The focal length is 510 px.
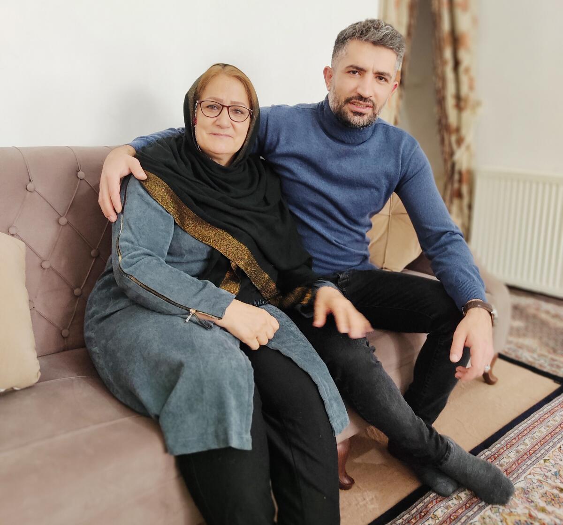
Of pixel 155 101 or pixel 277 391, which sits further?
pixel 155 101

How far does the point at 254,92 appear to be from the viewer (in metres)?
1.45

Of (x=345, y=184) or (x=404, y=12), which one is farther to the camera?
(x=404, y=12)

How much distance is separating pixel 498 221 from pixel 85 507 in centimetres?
294

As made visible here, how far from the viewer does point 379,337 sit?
160 centimetres

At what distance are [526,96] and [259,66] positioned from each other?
1857 millimetres

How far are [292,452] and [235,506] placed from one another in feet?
0.61

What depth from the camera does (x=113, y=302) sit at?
4.40ft

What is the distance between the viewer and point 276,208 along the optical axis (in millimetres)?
1565

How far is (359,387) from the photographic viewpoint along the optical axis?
1.35 m

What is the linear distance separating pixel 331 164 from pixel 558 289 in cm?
207

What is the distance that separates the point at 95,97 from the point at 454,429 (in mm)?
1694

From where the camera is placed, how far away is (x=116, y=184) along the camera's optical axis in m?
1.30

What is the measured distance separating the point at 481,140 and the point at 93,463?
3135mm

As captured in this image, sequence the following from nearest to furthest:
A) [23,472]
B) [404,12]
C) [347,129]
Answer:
[23,472] → [347,129] → [404,12]

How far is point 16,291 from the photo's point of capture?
49.1 inches

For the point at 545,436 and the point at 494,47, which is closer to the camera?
the point at 545,436

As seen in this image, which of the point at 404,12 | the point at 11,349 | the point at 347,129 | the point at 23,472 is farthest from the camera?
the point at 404,12

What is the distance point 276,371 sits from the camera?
123 centimetres

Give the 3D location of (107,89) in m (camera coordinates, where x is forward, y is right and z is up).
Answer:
(1.73, -0.59, 0.59)

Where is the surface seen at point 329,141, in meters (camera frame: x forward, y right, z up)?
(1.67, 0.16, 0.39)

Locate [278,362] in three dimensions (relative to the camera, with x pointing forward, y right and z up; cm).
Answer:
(125, -1, -24)

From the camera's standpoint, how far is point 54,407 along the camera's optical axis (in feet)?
3.86
